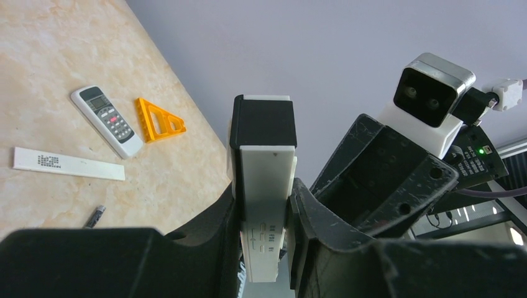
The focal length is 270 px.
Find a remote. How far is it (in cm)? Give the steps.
Position in the image: (90, 99)
Endpoints: (97, 129), (118, 111)
Size in pixels = √((118 - 97)² + (129 - 111)²) = 28 px
Physical size ≈ 4.9 cm
Depth = focal length × physical size / size in pixels = 270 × 4.9 / 28 = 47.2 cm
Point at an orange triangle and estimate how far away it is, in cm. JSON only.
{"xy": [147, 108], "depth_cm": 55.6}
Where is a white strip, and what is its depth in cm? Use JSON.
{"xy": [35, 161], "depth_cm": 33.9}
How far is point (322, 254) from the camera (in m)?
0.060
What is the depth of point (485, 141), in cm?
23.5
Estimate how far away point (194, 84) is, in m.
0.808
